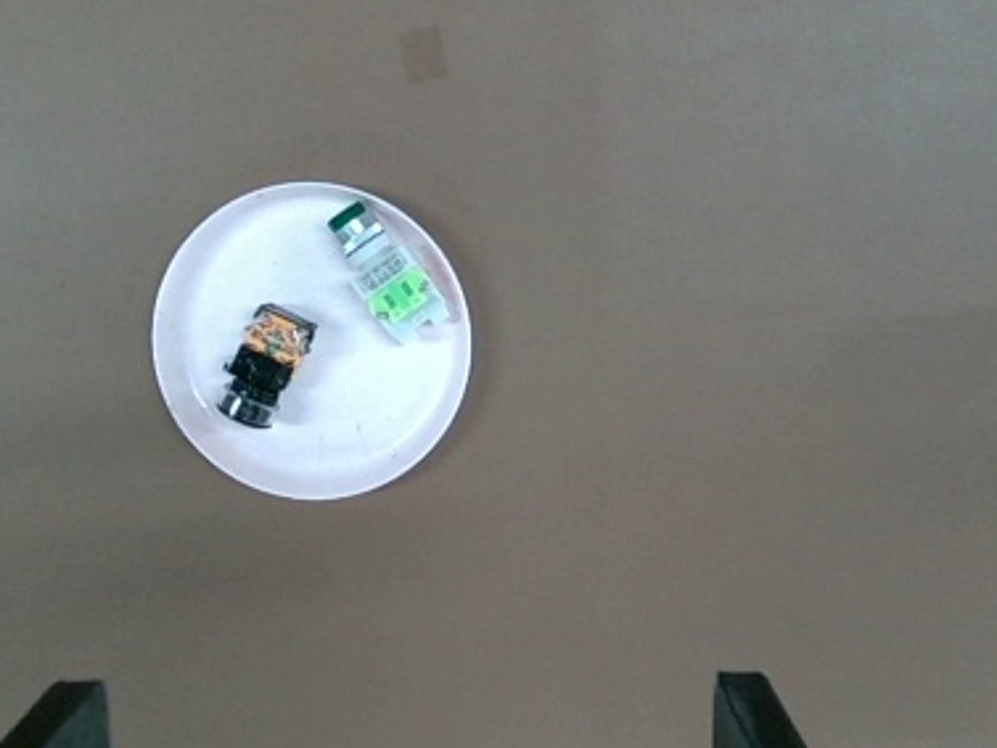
Query: Estimate the distance from the camera to the plate at 371,405. A rough figure will do. Spell it out.
Result: sixty-one centimetres
Query: Quick one: lateral offset from the jaws to the plate at 371,405? A rough figure will do. Spell it out.
Result: six centimetres left
